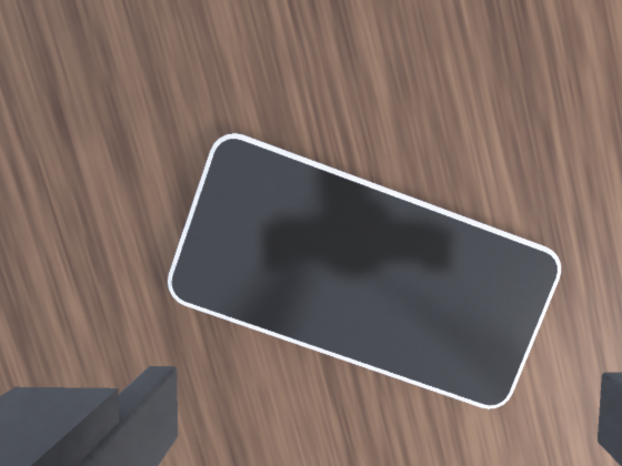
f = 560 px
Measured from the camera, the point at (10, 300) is 248 millimeters away.
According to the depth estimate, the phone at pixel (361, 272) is 230 millimeters from the camera.
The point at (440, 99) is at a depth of 229 millimeters.
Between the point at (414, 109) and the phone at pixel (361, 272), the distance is 71 millimeters.
